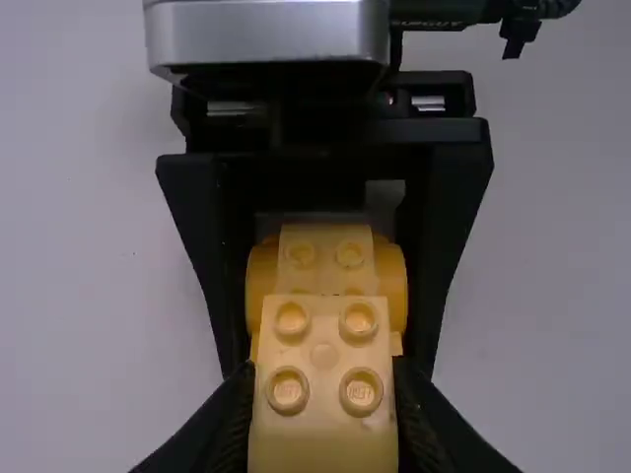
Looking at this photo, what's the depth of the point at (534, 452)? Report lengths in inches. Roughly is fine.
Looks like 5in.
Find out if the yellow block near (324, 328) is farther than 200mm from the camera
No.
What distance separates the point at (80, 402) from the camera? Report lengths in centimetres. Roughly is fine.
Its depth is about 14cm.
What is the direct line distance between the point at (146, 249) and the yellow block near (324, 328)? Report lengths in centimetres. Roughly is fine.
Roughly 12cm in a straight line.
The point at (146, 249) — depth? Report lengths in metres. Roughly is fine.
Somewhere near 0.17m.
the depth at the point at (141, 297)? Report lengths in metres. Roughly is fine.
Maybe 0.16m.
